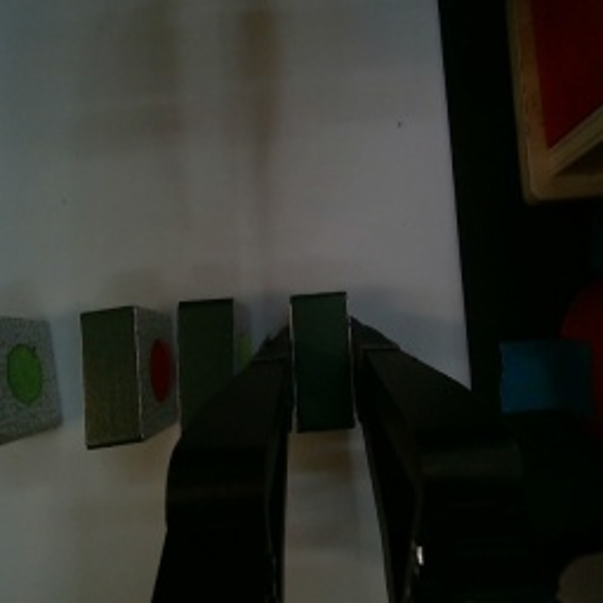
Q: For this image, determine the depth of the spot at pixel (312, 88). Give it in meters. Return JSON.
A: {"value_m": 0.174}
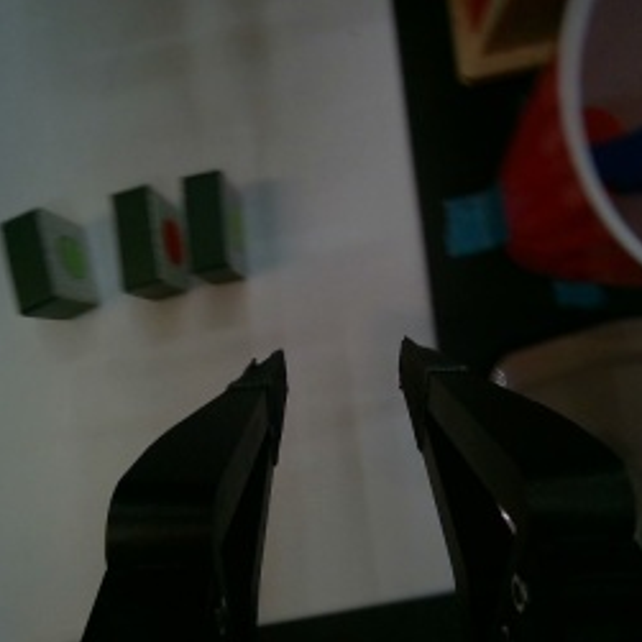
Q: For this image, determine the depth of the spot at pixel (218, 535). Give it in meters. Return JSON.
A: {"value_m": 0.074}
